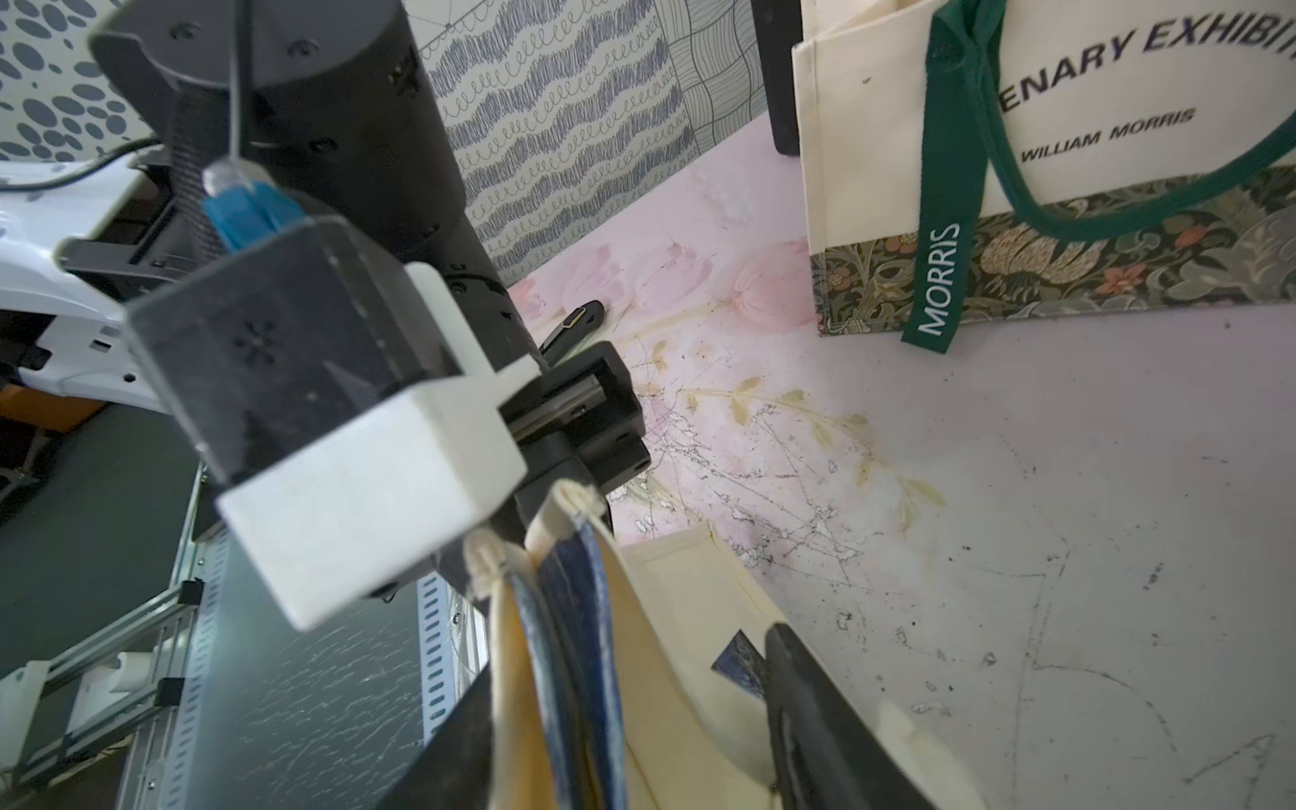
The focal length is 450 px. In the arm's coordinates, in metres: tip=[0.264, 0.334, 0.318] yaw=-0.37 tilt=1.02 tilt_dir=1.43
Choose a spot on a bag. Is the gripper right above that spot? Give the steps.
Bag: pixel (1109, 99)
Where the gripper would land: (781, 667)
Offset right in the picture ≈ 0.237 m
Offset up in the picture ≈ 0.266 m
Picture right, in the arm's axes = (cos(yaw), sin(yaw)) = (cos(-0.37), sin(-0.37)) = (0.932, -0.362)
Picture up, in the arm's axes = (-sin(yaw), cos(yaw)) = (0.362, 0.932)
Move = offset right · picture right + offset up · picture up = 0.237 · (0.932, -0.362) + 0.266 · (0.362, 0.932) = (0.317, 0.162) m
New position = tip + move = (0.264, 0.334) + (0.317, 0.162) = (0.581, 0.496) m
Length of the move = √(0.317² + 0.162²) = 0.356 m
Lined up (within 0.02 m)? 0.356 ≥ 0.02, so no
